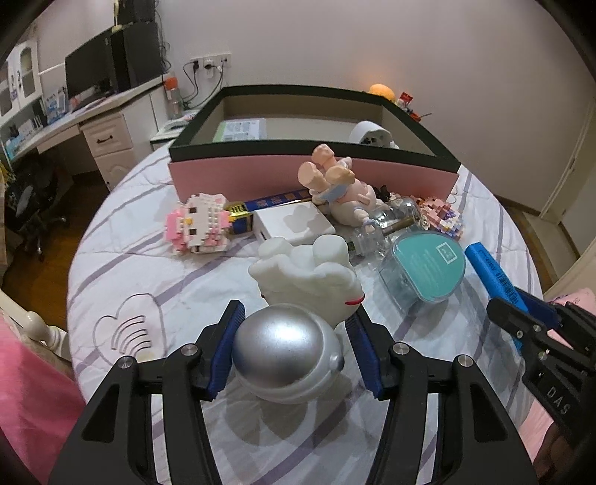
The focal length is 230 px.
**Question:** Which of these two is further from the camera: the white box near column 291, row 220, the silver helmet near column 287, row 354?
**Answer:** The white box

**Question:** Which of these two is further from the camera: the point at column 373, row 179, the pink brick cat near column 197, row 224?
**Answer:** The point at column 373, row 179

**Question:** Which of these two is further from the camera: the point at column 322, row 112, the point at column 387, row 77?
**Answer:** The point at column 387, row 77

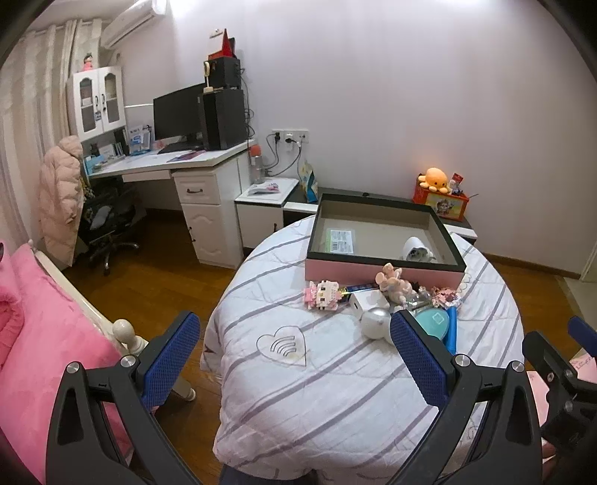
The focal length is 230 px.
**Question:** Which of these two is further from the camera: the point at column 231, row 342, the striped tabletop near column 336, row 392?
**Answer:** The point at column 231, row 342

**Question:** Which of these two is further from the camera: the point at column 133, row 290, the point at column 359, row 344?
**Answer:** The point at column 133, row 290

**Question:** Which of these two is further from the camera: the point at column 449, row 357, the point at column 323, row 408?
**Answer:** The point at column 323, row 408

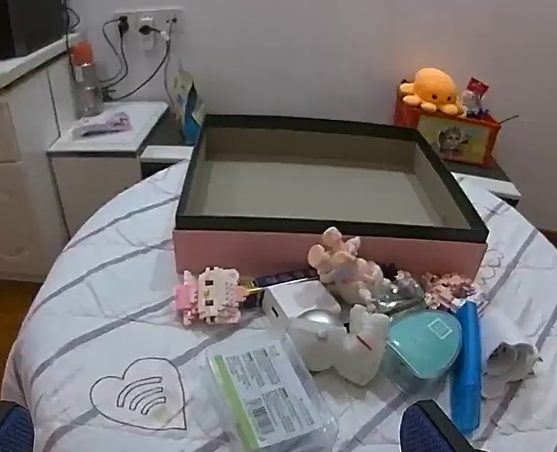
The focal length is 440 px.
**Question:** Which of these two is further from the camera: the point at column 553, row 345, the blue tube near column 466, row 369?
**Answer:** The point at column 553, row 345

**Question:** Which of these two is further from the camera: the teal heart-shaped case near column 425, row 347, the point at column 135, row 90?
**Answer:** The point at column 135, row 90

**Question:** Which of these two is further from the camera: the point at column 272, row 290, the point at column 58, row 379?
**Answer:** The point at column 272, row 290

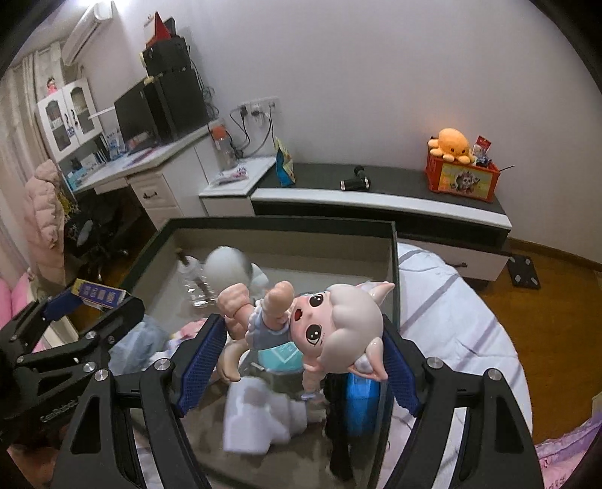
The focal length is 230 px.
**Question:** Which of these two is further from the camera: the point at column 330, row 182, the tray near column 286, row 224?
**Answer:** The point at column 330, row 182

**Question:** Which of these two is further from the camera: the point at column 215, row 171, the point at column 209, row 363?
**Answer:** The point at column 215, row 171

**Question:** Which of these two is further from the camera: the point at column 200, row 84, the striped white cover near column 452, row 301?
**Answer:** The point at column 200, row 84

